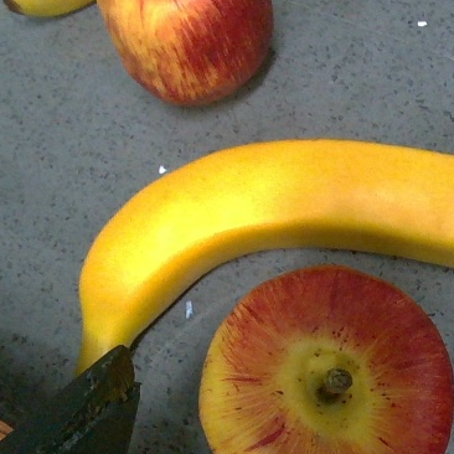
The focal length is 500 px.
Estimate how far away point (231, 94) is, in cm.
23.5
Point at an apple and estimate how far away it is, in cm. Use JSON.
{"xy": [328, 429], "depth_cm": 11.5}
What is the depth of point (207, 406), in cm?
12.1
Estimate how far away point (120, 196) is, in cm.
22.4
